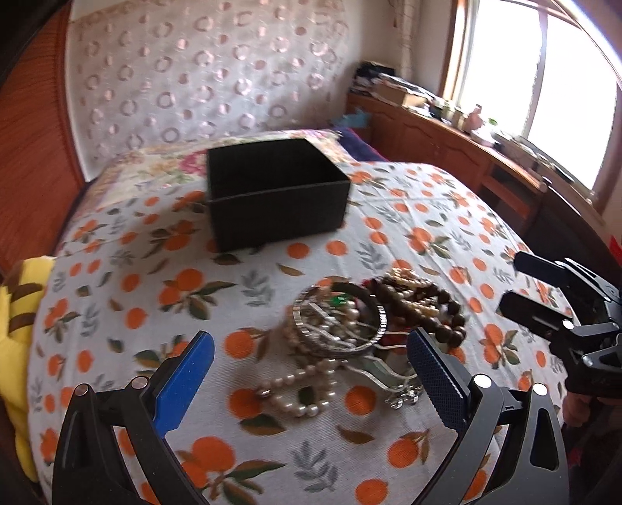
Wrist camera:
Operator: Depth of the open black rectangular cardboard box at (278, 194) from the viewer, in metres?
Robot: 0.184 metres.
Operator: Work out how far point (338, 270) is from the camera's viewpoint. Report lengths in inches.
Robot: 8.2 inches.
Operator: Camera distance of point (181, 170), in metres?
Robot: 0.879 metres.
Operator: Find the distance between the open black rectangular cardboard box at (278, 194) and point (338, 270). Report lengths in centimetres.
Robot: 8.2 centimetres.
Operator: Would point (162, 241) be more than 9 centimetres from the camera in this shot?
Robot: Yes.
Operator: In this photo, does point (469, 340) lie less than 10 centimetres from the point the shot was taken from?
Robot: No.
